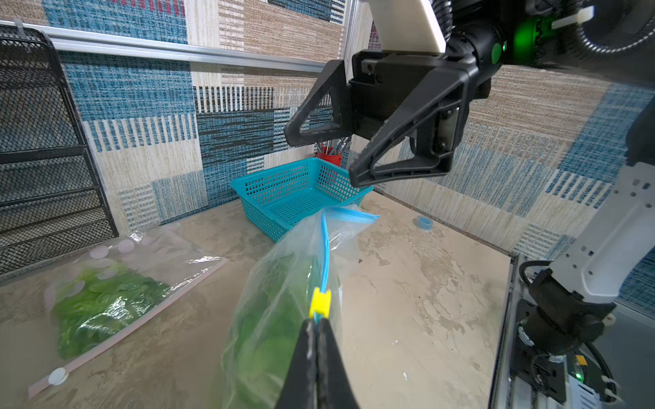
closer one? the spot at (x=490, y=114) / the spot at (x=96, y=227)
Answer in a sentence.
From the camera's viewpoint, the closer of the spot at (x=490, y=114) and the spot at (x=96, y=227) is the spot at (x=96, y=227).

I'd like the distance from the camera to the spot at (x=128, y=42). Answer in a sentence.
From the viewpoint of this photo, the spot at (x=128, y=42) is 41.3 cm away.

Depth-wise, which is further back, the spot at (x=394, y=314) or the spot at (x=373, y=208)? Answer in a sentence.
Comparing the spot at (x=394, y=314) with the spot at (x=373, y=208), the object at greater depth is the spot at (x=373, y=208).

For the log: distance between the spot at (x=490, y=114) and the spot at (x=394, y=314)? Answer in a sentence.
The Euclidean distance from the spot at (x=490, y=114) to the spot at (x=394, y=314) measures 56.3 cm.

